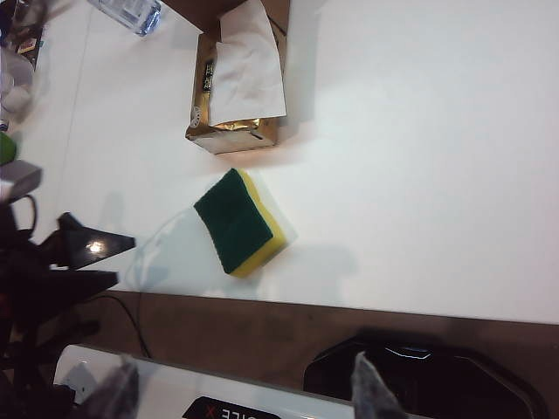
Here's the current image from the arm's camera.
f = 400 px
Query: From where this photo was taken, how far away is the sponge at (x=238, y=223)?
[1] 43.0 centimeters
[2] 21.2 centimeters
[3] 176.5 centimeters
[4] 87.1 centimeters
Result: [1] 43.0 centimeters
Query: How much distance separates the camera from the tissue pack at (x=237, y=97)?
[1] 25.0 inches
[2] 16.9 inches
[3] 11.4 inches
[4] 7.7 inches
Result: [2] 16.9 inches
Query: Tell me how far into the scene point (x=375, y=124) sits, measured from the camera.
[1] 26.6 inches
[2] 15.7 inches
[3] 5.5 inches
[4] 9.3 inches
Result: [2] 15.7 inches
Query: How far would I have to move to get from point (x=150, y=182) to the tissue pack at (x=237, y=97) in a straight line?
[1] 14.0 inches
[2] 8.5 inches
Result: [2] 8.5 inches
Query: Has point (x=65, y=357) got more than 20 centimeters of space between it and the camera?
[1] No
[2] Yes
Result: [2] Yes
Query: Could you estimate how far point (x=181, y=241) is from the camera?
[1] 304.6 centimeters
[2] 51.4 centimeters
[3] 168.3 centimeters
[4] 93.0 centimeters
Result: [2] 51.4 centimeters
